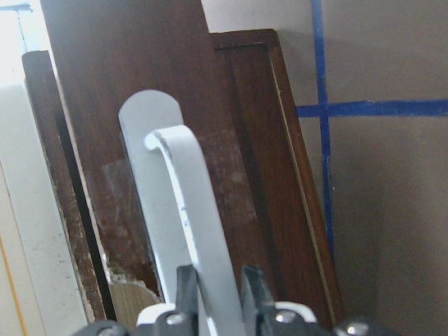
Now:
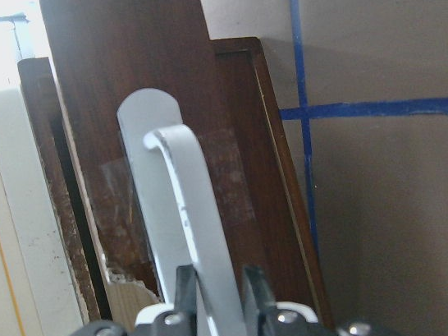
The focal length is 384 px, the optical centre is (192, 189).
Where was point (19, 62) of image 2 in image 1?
[23, 55]
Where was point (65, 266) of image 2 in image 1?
[71, 271]
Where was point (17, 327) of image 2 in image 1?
[21, 334]
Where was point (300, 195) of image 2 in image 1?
[317, 197]
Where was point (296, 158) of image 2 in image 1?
[313, 157]
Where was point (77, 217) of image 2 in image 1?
[83, 219]
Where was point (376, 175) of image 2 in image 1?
[401, 178]
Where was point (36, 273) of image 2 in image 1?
[41, 279]
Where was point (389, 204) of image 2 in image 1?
[415, 210]
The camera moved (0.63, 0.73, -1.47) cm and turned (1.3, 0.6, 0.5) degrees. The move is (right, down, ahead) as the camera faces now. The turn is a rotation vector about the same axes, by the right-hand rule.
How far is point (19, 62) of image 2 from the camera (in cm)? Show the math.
In image 1: (23, 55)
Lens distortion: small
Without the rotation = (23, 55) rotated by (-1.3, -0.6, -0.5) degrees = (18, 66)
Parallax in y = 66 - 62 = 4 px, too small to triangulate
Depth ~ 26.9 cm
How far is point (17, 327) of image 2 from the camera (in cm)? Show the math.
In image 1: (21, 334)
Lens distortion: small
Without the rotation = (21, 334) rotated by (-1.3, -0.6, -0.5) degrees = (16, 346)
Parallax in y = 346 - 327 = 19 px
Pixels from centre = 346 - 189 = 157 px
Depth = (focal length * move down - pixels from centre * move ahead) / parallax = (384 * 0.73 - 157 * (-1.47)) / 19 = (280.32 - (-230.79)) / 19 = 511.11 / 19 = 26.9 cm
